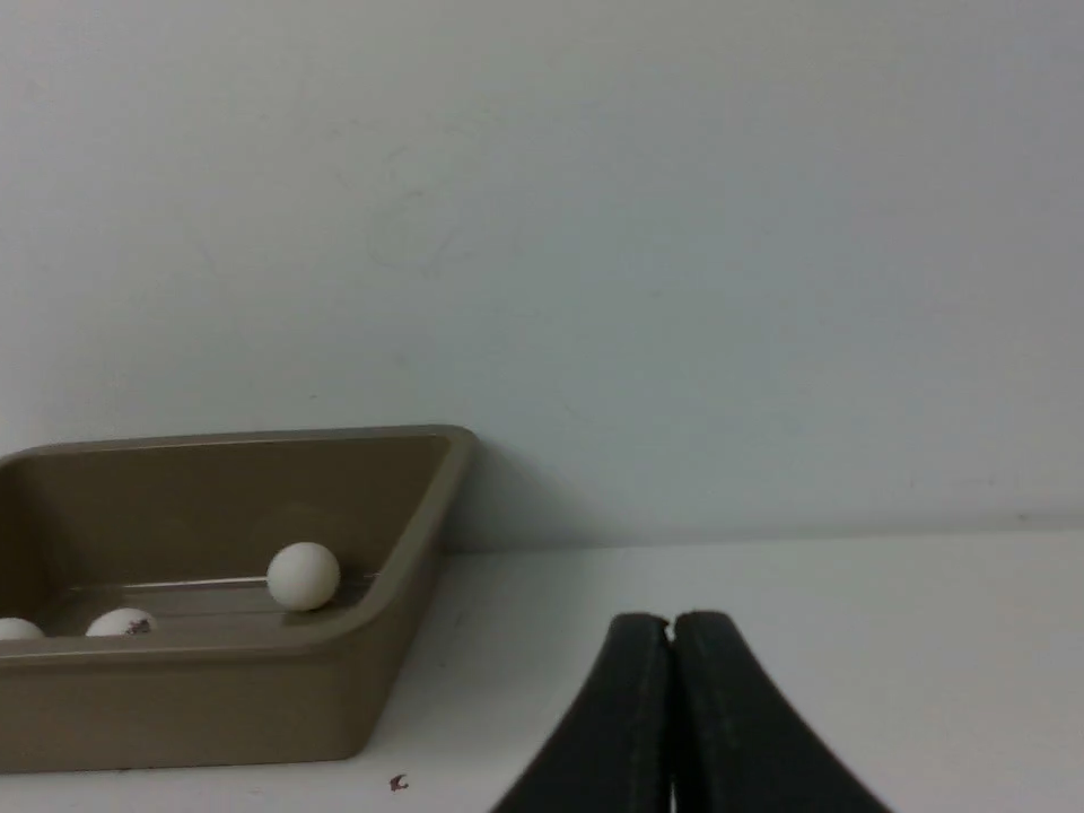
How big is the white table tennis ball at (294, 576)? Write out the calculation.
Actual size: about 3.9 cm
Endpoints: (268, 576), (339, 576)
Size in the image = 339 - 268 = 71 px
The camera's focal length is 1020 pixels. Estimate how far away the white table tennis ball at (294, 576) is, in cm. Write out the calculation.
Depth = focal length * actual size / size in the image = 1020 * 3.9 / 71 = 56.0 cm
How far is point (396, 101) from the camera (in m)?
0.557
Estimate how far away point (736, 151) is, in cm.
55.6
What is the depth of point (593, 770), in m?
0.082
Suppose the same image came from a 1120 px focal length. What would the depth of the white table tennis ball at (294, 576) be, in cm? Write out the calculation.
Depth = focal length * actual size / size in the image = 1120 * 3.9 / 71 = 61.5 cm
